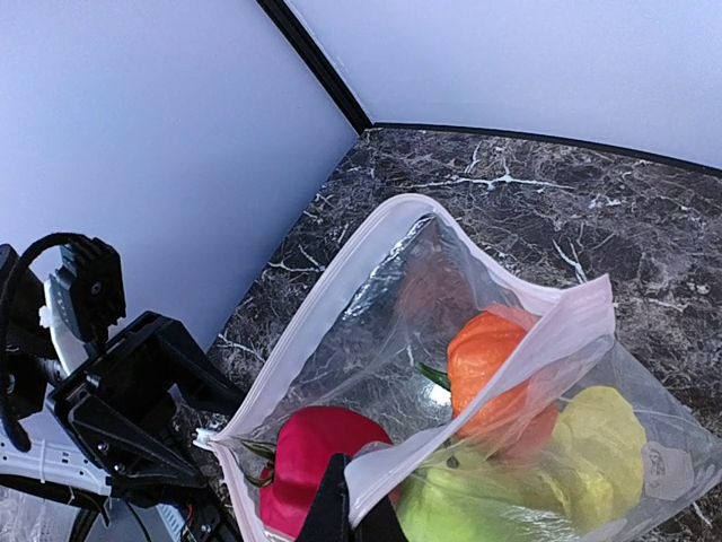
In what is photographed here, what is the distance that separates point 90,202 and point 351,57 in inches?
20.49

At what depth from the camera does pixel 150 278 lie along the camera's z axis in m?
0.604

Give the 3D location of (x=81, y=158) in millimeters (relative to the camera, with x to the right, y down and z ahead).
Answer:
(-409, -172, 473)

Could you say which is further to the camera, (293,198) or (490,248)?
(293,198)

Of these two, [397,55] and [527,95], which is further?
[397,55]

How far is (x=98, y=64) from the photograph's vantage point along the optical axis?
44.4 cm

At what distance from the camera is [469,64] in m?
0.508

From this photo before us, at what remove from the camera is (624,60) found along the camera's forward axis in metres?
0.337

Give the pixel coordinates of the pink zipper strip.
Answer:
[511,377]

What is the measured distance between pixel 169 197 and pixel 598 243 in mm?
636

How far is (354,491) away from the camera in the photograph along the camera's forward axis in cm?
7.3

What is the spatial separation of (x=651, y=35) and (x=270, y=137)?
0.637 m

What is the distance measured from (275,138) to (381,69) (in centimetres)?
23.7

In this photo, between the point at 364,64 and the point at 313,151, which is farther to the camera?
the point at 313,151

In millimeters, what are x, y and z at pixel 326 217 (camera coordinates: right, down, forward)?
(-43, -96, 682)

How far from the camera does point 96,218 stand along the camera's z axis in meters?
0.513

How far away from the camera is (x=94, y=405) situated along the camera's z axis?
0.168m

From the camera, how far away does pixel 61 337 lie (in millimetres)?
197
